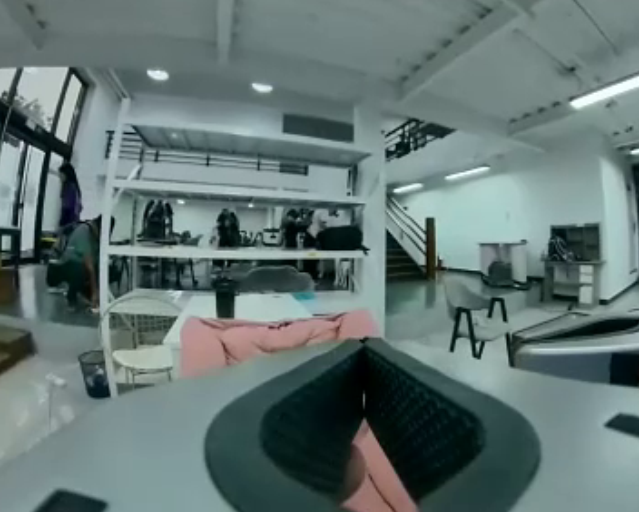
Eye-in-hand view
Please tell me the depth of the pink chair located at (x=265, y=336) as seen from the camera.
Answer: 0.910 meters.
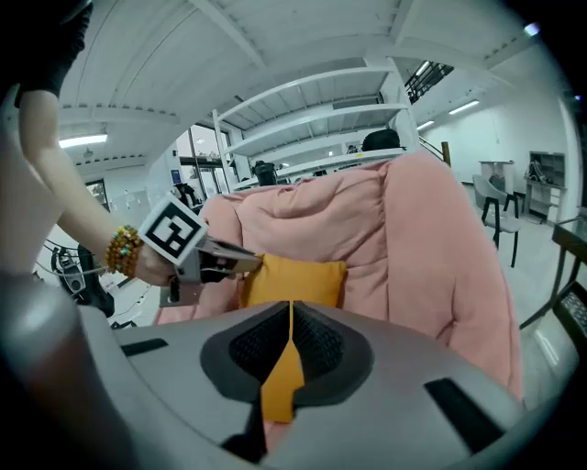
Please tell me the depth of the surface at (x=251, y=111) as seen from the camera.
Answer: 1.305 meters.
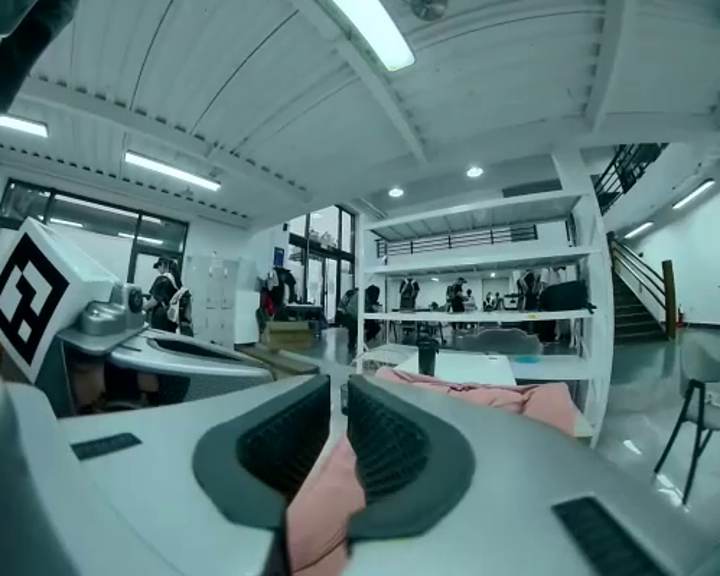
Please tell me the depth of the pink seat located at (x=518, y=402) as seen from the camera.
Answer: 0.555 meters.
